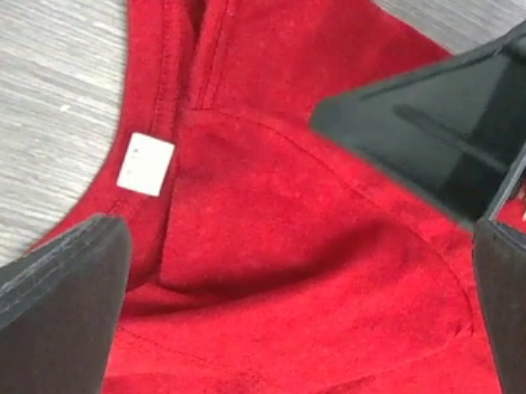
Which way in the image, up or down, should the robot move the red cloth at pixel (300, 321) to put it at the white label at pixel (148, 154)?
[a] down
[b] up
b
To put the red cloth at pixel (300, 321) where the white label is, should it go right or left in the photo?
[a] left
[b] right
a
